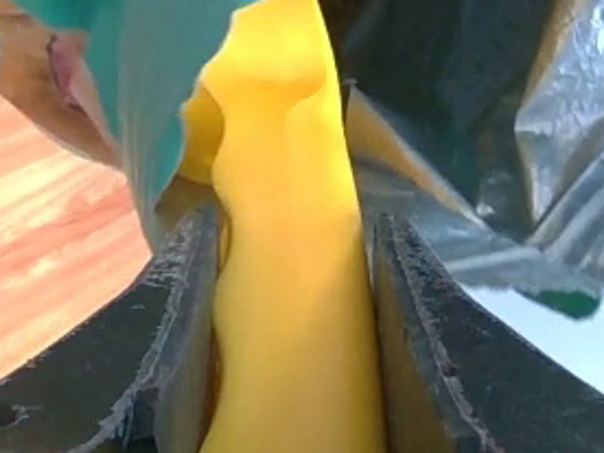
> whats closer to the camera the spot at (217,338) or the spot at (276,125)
The spot at (217,338)
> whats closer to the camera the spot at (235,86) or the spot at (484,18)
The spot at (235,86)
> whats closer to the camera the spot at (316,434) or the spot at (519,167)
The spot at (316,434)
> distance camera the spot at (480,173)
8.0 inches
